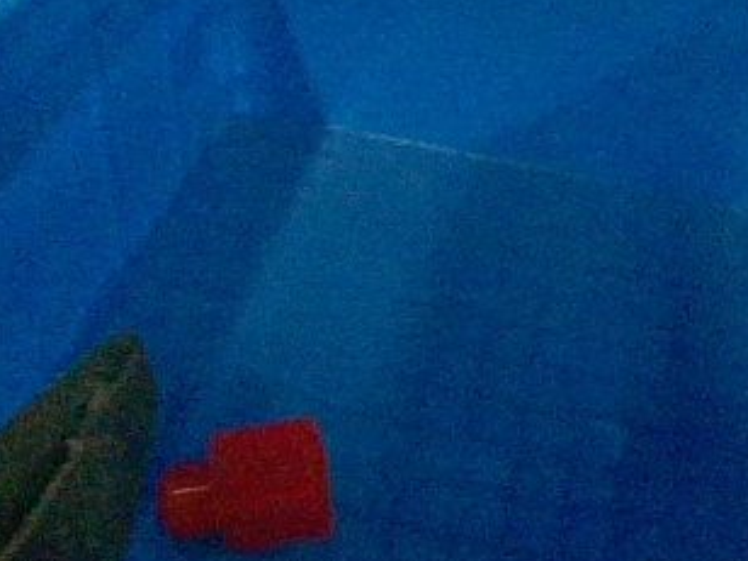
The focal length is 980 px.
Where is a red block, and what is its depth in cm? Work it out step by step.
Pixel: (253, 482)
Edges: (159, 504), (329, 476)
Apparent span = sqrt((329 - 159)**2 + (504 - 476)**2) = 172 px
Physical span ~ 6.2 cm
Distance = focal length * physical span / apparent span = 980 * 6.2 / 172 = 35.3 cm
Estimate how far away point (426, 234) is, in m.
0.492
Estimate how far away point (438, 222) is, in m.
0.500
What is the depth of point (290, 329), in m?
0.436
